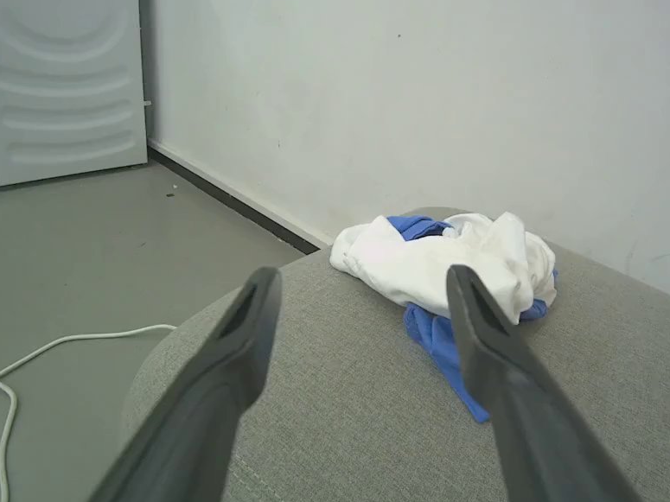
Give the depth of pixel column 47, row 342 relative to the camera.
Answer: About 0.819 m
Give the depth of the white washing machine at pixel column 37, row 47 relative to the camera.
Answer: About 1.141 m
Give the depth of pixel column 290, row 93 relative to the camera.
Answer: About 1.022 m
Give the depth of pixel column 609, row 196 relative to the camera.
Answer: About 0.614 m
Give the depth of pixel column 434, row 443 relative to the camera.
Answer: About 0.284 m
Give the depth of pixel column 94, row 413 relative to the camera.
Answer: About 0.705 m
